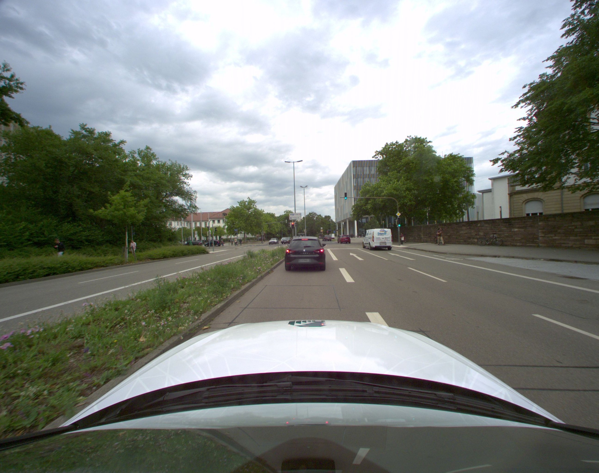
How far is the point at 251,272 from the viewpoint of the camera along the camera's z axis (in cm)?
779

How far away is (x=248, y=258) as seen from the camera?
35.9 ft

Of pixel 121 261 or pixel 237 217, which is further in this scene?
pixel 237 217

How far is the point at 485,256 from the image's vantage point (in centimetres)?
1361

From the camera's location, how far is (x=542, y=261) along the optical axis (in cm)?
1094

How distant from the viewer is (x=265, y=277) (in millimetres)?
7999

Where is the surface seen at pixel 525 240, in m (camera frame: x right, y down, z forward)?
(16.33, 0.37, 16.48)

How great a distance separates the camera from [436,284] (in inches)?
265

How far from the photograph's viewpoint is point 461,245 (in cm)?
2007

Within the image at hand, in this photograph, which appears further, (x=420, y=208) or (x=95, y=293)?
(x=420, y=208)

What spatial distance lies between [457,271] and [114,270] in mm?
17597

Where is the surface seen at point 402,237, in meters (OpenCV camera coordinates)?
(12.25, 0.29, 27.67)

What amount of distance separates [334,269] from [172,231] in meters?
30.6

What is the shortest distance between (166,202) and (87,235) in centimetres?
1947

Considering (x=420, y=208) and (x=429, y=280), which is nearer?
(x=429, y=280)

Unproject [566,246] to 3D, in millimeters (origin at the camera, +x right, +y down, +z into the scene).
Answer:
(16634, 704, 14166)

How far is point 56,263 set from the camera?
10976mm

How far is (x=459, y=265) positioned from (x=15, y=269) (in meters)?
19.5

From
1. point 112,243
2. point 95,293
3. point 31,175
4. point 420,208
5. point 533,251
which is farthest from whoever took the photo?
point 420,208

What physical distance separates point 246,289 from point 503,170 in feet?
57.8

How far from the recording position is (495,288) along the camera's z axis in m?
6.12

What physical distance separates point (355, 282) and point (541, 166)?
605 inches

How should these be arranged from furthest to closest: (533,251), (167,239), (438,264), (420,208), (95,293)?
(420,208)
(167,239)
(533,251)
(438,264)
(95,293)
